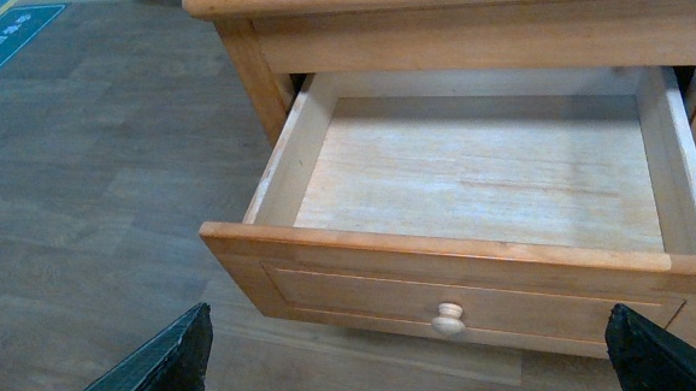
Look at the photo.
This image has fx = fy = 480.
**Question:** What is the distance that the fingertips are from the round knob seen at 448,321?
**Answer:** 260 mm

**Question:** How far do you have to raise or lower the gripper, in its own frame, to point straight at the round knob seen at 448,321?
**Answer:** 176 mm down

